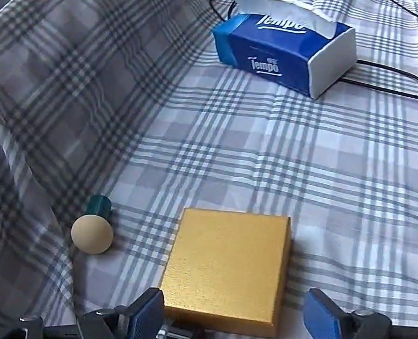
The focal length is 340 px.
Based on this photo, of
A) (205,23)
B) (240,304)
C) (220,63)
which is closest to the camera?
(240,304)

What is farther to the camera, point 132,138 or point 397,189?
point 132,138

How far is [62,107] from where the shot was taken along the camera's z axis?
0.33 m

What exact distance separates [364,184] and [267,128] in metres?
0.12

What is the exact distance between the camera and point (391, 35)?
458 mm

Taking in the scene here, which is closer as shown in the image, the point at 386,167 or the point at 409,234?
the point at 409,234

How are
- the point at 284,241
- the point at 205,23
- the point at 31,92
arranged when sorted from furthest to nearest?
the point at 205,23 > the point at 31,92 > the point at 284,241

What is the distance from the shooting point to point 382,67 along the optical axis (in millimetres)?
406

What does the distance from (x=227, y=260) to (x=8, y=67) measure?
0.27 metres

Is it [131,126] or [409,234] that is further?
[131,126]

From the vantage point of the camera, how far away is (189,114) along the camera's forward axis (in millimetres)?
410

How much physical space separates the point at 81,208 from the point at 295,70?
0.888ft

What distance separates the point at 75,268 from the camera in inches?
11.67

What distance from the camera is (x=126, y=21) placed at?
404 mm

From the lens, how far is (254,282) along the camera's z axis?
0.22 meters

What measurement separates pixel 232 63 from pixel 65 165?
254 mm

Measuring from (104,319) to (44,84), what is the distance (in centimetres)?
29.1

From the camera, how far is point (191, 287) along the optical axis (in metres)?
0.23

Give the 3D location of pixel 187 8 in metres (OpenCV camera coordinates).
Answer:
(-0.037, -0.261, 0.521)

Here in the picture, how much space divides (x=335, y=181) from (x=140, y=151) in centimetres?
20.9

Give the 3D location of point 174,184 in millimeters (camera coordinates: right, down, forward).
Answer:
(-34, 14, 342)

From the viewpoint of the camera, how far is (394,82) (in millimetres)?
383

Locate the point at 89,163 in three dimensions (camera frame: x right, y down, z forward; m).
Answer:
(-0.125, -0.009, 0.353)
